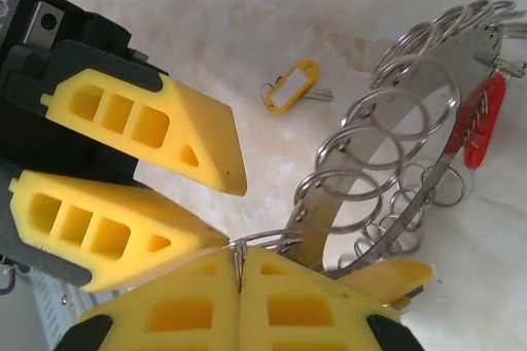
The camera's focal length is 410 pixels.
What is the longest dimension of the yellow-tagged key located at (302, 77) in cm? Answer in JSON.
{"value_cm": 4.8}
Give me the depth of the red-tagged key located at (480, 138). I need it in cm. Answer in JSON.
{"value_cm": 19.6}
